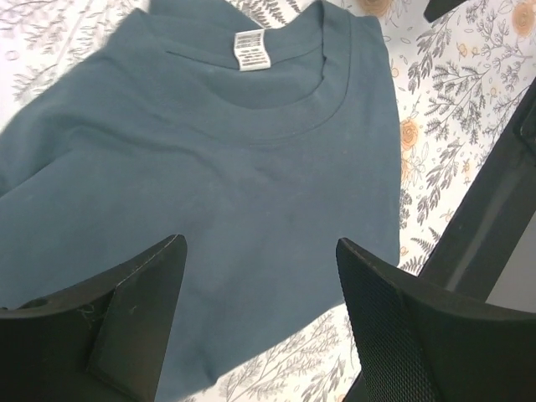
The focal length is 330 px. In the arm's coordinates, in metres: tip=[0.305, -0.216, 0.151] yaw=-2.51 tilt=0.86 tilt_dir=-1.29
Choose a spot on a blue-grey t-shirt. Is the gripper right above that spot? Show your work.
Blue-grey t-shirt: at (157, 141)
Spot straight below the gripper: (200, 212)
Gap right in the picture ≈ -0.032 m
Gap up in the picture ≈ 0.057 m
Picture right, in the arm's axes = (cos(yaw), sin(yaw)) = (cos(-2.51), sin(-2.51)) = (-0.807, -0.590)
Picture up, in the arm's axes = (-sin(yaw), cos(yaw)) = (0.590, -0.807)
Move = gap right × picture right + gap up × picture up = -0.032 × (-0.807, -0.590) + 0.057 × (0.590, -0.807) = (0.059, -0.027) m
New position = tip + move = (0.305, -0.216) + (0.059, -0.027) = (0.364, -0.243) m
Length of the move = √(0.059² + (-0.027)²) = 0.065 m
Lined up (within 0.02 m)? 0.065 ≥ 0.02, so no
